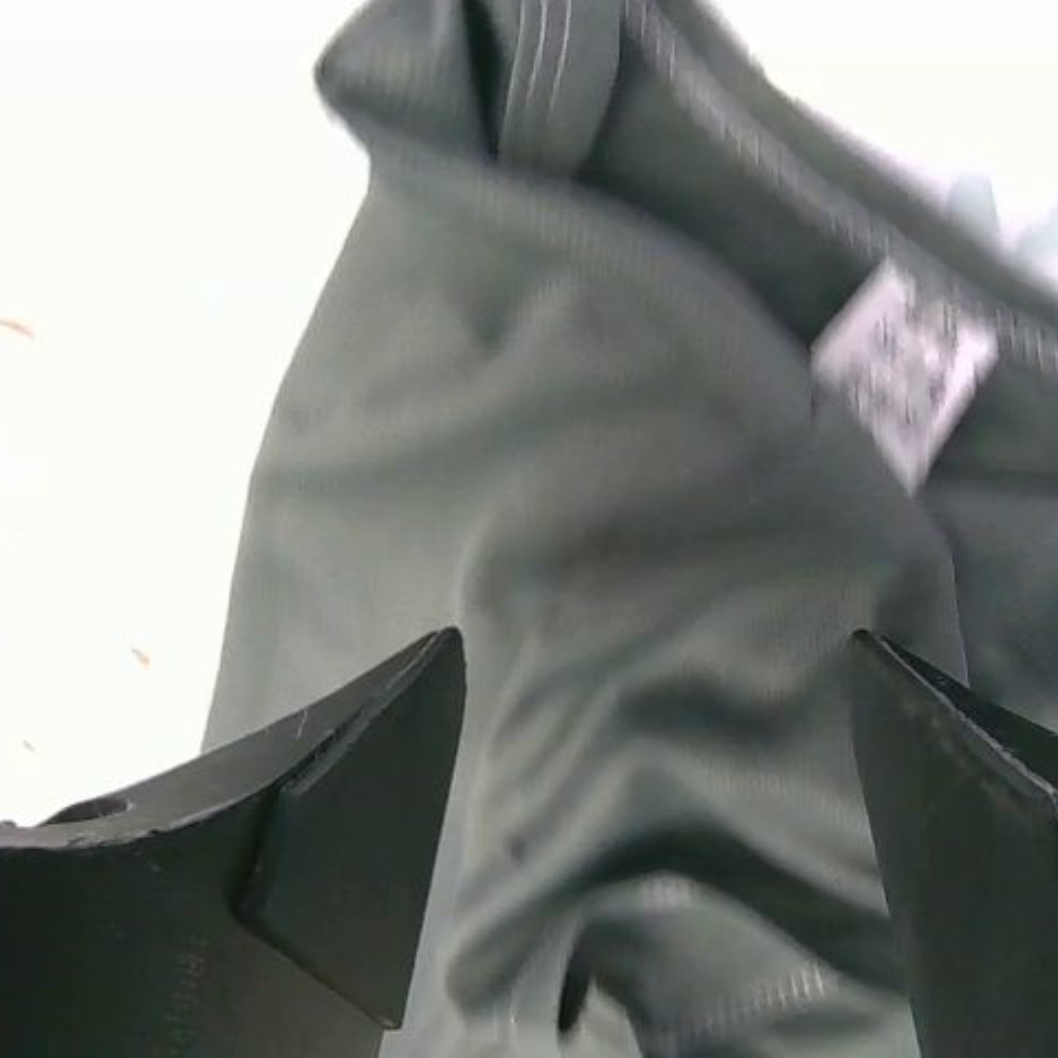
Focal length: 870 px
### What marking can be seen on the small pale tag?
Blurry dark print

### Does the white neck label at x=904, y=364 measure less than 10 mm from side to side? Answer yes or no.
no

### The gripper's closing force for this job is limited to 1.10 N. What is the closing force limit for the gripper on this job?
1.10 N

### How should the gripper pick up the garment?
Pinch a raised fold of the fabric gently and lift slowly so it doesn't snag or stretch.

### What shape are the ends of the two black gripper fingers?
Tapered to a point

